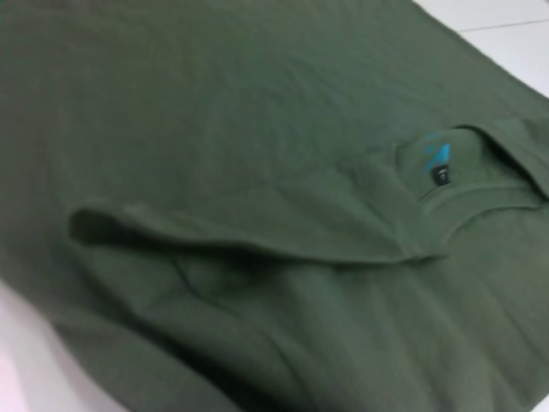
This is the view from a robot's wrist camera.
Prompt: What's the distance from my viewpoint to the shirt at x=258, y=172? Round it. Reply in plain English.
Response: About 33 cm from the camera.

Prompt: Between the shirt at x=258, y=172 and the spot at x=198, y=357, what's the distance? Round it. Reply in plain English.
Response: Just about 14 cm.

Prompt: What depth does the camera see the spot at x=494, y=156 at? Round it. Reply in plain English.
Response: Depth: 42 cm.

